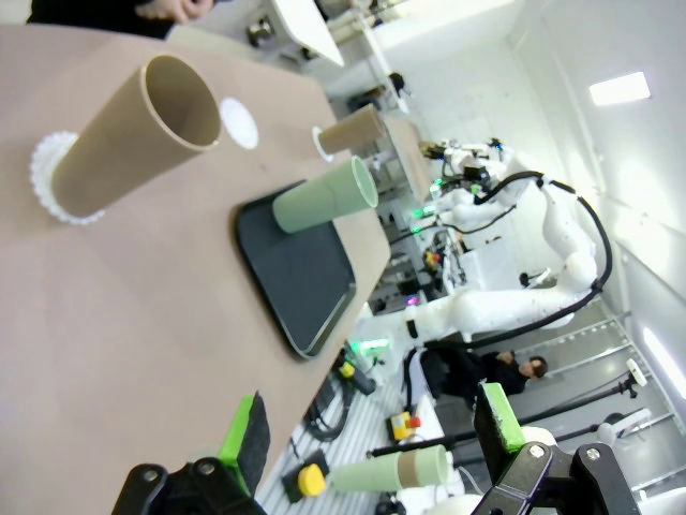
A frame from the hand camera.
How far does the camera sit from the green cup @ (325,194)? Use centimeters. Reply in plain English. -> The green cup @ (325,194) lies at roughly 59.0 cm from the camera.
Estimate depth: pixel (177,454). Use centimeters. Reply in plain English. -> From where the picture was taken, pixel (177,454) is about 32.5 cm away.
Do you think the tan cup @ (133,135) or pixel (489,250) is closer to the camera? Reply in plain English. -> Out of the tan cup @ (133,135) and pixel (489,250), closest to the camera is the tan cup @ (133,135).
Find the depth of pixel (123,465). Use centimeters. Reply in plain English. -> Seen from the camera, pixel (123,465) lies at a depth of 26.8 cm.
